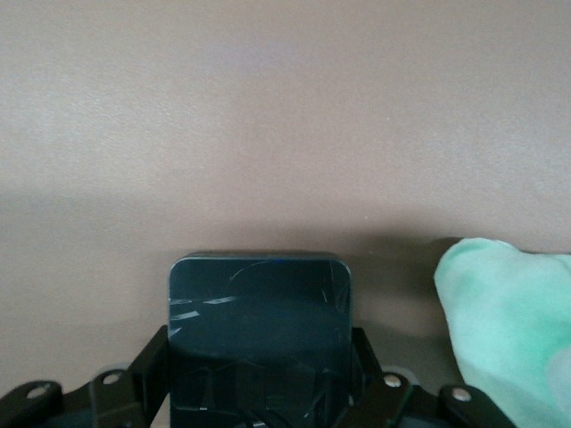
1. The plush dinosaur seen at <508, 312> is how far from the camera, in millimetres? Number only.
115
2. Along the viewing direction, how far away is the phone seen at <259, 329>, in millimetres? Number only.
142
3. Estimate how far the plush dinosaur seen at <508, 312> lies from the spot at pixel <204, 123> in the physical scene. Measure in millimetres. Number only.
140
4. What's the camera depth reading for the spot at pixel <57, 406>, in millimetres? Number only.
103
